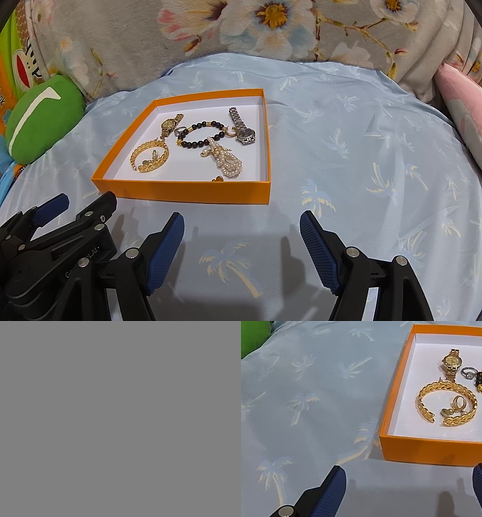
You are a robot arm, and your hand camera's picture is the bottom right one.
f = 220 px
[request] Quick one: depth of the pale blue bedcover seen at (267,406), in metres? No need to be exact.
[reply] 0.25 metres
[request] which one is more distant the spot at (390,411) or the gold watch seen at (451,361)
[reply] the gold watch seen at (451,361)
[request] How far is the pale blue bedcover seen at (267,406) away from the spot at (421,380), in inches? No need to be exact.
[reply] 7 inches
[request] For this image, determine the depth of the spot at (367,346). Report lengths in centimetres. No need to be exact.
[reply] 30 centimetres
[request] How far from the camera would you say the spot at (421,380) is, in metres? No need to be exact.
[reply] 0.23 metres
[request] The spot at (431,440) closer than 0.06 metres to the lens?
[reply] no
